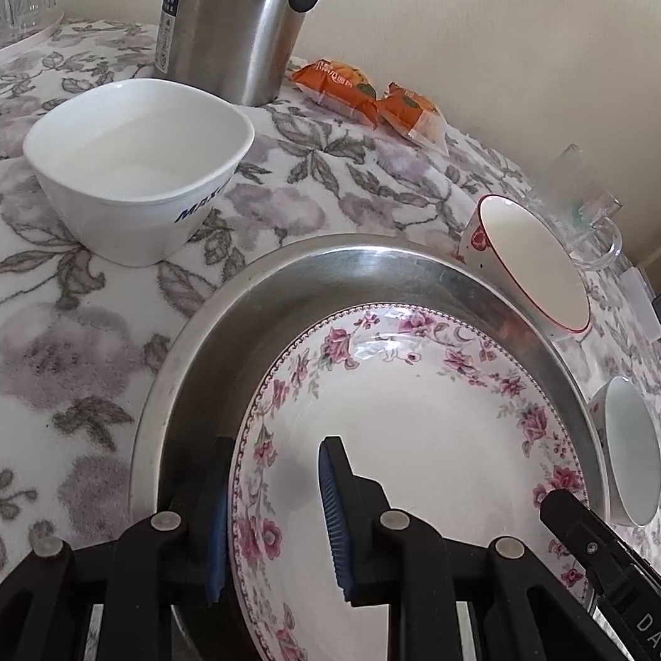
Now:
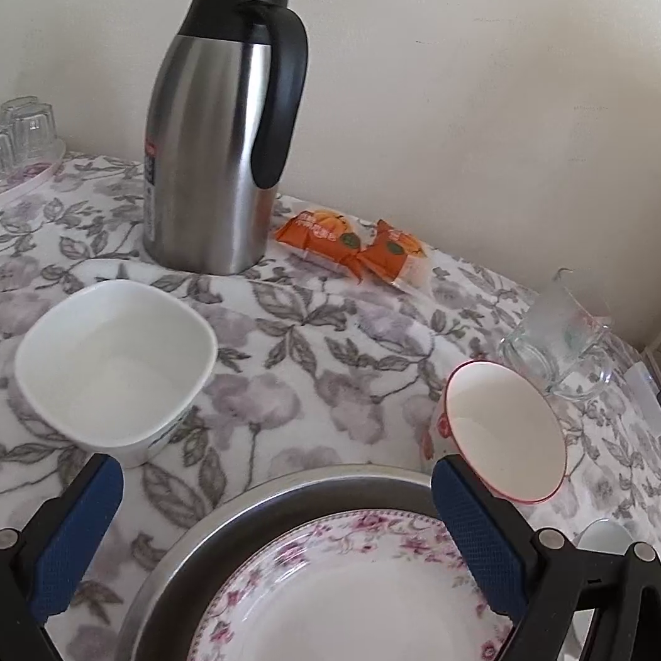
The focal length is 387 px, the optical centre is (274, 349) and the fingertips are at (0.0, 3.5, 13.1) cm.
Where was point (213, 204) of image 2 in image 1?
[235, 34]
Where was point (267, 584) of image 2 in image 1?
[313, 382]
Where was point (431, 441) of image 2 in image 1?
[464, 260]
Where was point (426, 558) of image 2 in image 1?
[470, 380]
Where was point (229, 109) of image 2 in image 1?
out of view
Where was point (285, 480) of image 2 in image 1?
[330, 240]
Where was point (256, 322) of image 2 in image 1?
[277, 142]
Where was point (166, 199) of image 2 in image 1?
[188, 27]
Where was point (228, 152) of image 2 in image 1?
out of view
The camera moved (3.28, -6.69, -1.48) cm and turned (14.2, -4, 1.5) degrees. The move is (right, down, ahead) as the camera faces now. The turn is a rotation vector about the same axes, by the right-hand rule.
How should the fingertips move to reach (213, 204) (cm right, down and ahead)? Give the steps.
Match in image 1: (235, 34)
Lens distortion: too large to triangulate
Estimated depth ~ 30.1 cm
Right of the camera ~ -5.1 cm
Down from the camera ~ -12.0 cm
From the fingertips = (right, down, depth) - fingertips = (-5.1, -12.0, 30.1) - (0.0, 3.5, 13.1) = (-5.1, -15.5, 17.0) cm
Would closing now pinch that exact spot? no
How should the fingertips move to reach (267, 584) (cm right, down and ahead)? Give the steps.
Match in image 1: (313, 382)
Lens distortion: too large to triangulate
Estimated depth ~ 16.0 cm
Right of the camera ~ -0.3 cm
Down from the camera ~ 11.2 cm
From the fingertips = (right, down, depth) - fingertips = (-0.3, 11.2, 16.0) - (0.0, 3.5, 13.1) = (-0.3, 7.7, 2.9) cm
Would closing now pinch that exact spot? no
